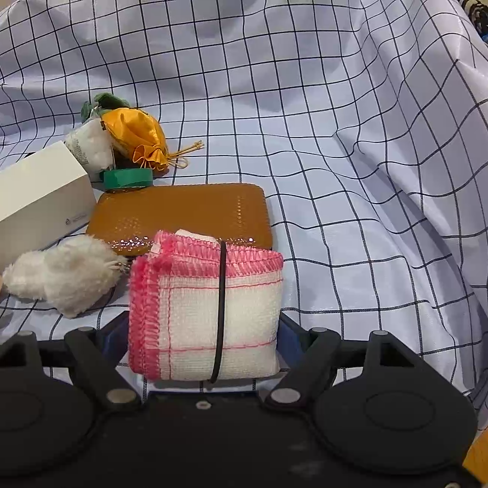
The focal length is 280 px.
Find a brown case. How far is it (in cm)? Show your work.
Pixel: (230, 212)
Edge pixels: (89, 224), (267, 214)
Size in pixels = sqrt((267 - 89)^2 + (224 - 214)^2) = 178 px
Actual size: about 15.3 cm
Distance = focal length * actual size / size in pixels = 280 * 15.3 / 178 = 24.1 cm
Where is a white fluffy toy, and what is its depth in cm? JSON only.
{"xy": [69, 275], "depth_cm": 16.2}
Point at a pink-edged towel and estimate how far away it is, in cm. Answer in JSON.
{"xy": [173, 282], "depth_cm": 11.7}
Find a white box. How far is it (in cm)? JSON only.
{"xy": [40, 199], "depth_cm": 20.5}
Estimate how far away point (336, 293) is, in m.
0.195
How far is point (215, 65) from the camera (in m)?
0.340
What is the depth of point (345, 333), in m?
0.178
